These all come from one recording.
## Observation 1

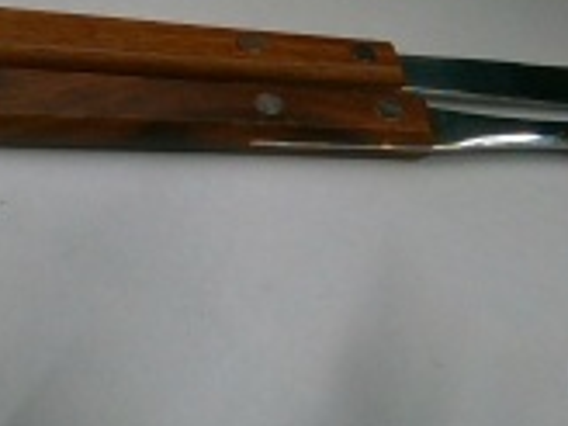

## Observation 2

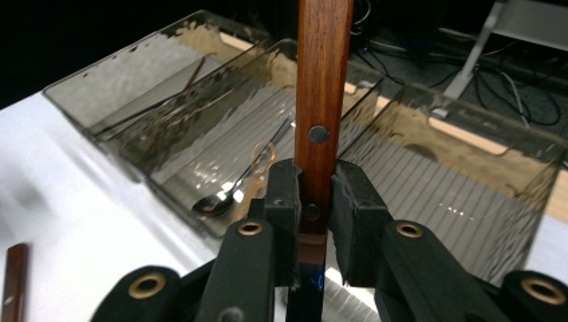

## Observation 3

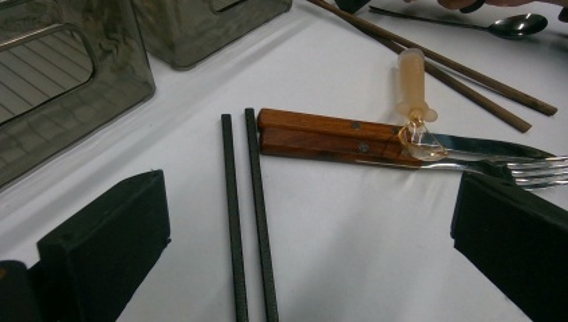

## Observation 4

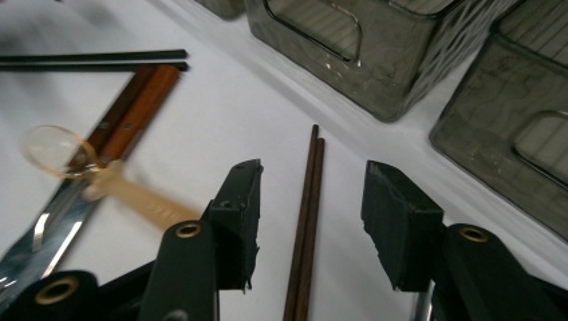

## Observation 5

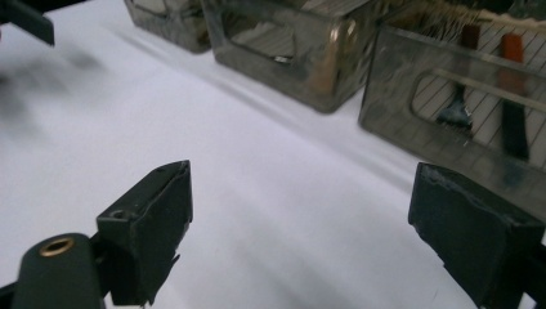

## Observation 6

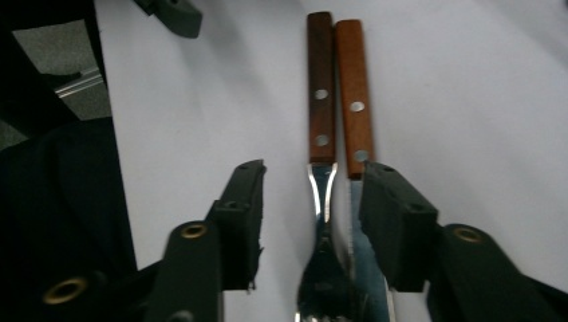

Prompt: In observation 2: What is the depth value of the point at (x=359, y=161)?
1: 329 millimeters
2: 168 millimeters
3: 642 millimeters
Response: 1: 329 millimeters

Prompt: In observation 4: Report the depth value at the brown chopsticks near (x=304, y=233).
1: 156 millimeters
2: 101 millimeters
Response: 1: 156 millimeters

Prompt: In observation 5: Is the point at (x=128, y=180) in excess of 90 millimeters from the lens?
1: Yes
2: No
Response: 1: Yes

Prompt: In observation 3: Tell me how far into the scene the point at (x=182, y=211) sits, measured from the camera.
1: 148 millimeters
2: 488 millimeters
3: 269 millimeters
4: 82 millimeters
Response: 1: 148 millimeters

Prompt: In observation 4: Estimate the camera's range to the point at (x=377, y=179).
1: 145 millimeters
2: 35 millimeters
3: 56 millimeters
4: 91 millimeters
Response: 4: 91 millimeters

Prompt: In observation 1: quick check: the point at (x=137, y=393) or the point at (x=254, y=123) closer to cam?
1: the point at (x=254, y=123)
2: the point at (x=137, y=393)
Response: 2: the point at (x=137, y=393)

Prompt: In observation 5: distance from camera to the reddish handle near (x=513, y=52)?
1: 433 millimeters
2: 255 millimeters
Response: 2: 255 millimeters

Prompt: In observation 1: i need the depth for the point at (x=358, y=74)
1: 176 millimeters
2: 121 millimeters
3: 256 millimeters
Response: 1: 176 millimeters

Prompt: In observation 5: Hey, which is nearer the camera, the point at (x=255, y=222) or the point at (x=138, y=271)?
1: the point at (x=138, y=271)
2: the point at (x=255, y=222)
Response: 1: the point at (x=138, y=271)

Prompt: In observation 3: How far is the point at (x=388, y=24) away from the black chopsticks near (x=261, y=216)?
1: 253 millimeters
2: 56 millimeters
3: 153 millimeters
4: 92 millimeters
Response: 1: 253 millimeters

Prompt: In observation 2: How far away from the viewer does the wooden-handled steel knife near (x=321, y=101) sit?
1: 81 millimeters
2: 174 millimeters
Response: 1: 81 millimeters

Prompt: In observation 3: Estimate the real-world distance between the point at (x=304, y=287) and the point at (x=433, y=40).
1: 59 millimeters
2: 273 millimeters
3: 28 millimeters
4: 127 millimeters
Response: 2: 273 millimeters

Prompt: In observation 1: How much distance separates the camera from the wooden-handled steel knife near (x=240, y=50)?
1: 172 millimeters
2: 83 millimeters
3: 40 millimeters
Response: 1: 172 millimeters

